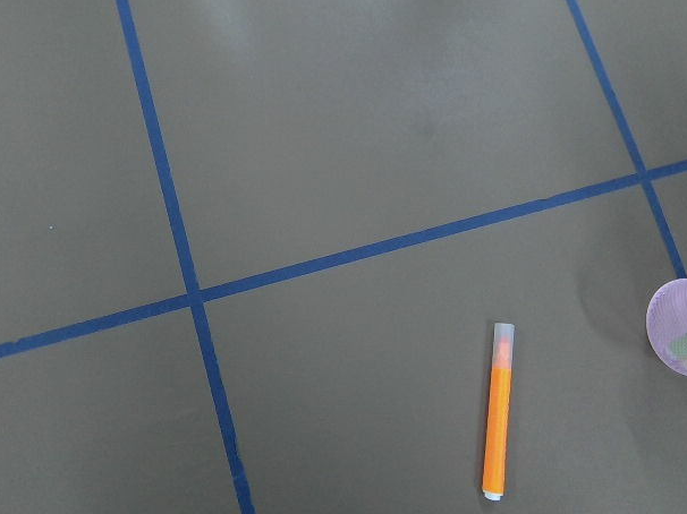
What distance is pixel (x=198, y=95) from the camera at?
Around 0.442 m
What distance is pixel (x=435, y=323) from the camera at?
Around 0.431 m
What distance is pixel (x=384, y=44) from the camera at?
Around 0.469 m
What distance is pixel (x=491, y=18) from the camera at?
Around 0.485 m
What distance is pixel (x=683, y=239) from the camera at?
Around 0.469 m
